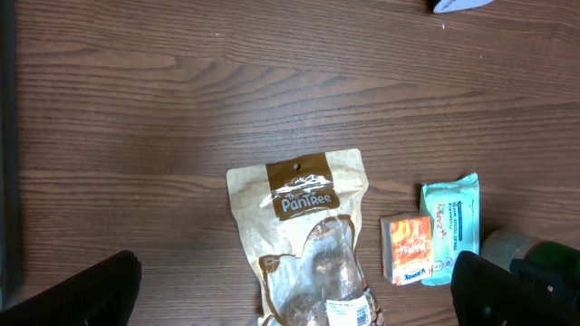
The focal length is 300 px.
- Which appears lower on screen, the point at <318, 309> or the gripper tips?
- the point at <318, 309>
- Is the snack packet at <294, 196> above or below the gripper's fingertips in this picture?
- above
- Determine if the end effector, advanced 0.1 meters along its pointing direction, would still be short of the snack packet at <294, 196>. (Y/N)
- Y
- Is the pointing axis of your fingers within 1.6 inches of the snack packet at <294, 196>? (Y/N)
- N
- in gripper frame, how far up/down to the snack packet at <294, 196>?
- 0.095 meters down
